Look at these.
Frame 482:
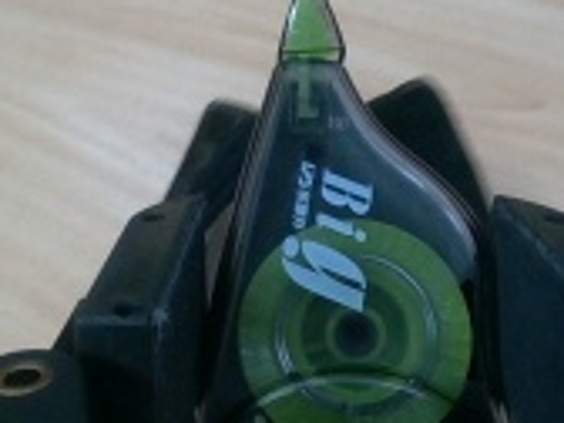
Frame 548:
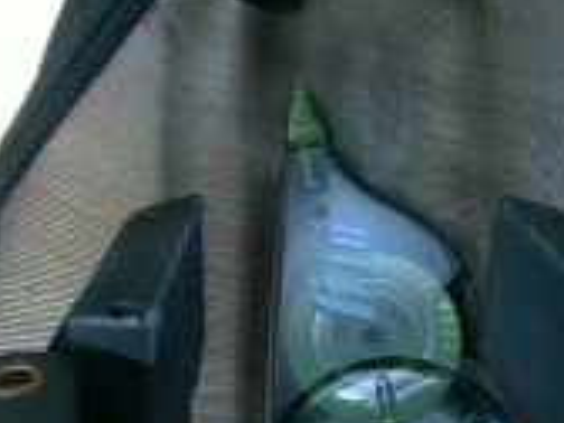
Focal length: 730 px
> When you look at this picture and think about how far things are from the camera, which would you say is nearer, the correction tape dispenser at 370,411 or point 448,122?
the correction tape dispenser at 370,411
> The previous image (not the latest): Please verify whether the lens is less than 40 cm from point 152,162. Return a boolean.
true
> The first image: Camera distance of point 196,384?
~8.4 cm
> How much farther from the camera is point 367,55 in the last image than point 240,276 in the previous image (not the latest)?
7.3 cm
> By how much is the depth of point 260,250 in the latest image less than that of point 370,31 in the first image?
13.2 cm
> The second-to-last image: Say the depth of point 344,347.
~8.2 cm
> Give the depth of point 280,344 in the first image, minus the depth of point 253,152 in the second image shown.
-7.4 cm
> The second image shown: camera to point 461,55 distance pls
~15.6 cm
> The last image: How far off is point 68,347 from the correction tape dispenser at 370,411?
~4.3 cm
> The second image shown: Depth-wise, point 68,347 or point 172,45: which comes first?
point 68,347
